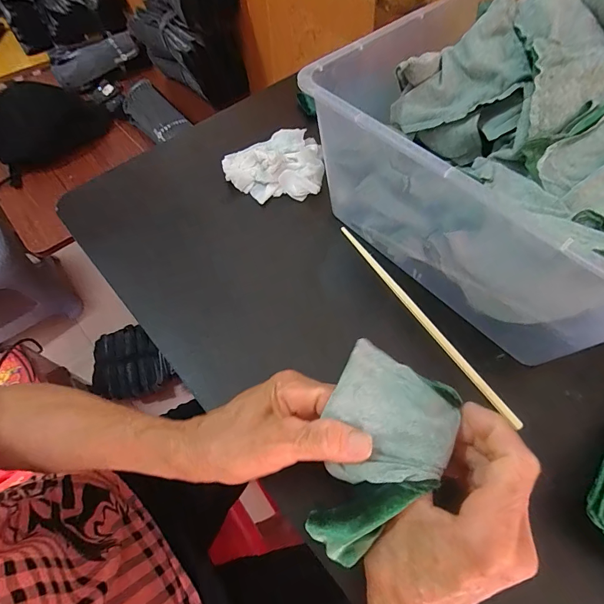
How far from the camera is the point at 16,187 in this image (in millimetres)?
771

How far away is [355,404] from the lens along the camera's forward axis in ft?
0.716

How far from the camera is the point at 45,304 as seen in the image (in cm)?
117.6

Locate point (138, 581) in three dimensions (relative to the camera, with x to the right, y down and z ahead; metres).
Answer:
(-0.141, 0.241, 0.316)

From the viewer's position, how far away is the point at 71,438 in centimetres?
26.4

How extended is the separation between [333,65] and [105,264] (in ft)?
1.201

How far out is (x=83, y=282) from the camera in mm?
1204

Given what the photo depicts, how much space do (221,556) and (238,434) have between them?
34.3 centimetres

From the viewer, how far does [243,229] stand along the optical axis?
0.453m

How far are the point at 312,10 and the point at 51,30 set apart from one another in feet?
3.518

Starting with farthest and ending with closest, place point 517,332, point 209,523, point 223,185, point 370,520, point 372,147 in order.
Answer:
point 209,523 → point 223,185 → point 517,332 → point 372,147 → point 370,520

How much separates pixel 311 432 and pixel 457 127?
298mm

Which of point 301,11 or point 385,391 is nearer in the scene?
point 385,391

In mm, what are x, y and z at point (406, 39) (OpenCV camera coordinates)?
(93, -235, 327)

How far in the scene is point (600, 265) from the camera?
18.6 cm

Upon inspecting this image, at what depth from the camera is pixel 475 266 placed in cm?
27.5

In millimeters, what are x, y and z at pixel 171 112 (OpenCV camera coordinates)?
(-296, -429, 829)

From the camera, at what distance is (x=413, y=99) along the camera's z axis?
33.8 centimetres

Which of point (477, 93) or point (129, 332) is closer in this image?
point (477, 93)

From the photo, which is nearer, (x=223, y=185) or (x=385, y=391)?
(x=385, y=391)

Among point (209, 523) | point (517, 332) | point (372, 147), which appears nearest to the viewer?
point (372, 147)

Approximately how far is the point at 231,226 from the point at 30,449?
0.290m

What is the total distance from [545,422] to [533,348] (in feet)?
0.189
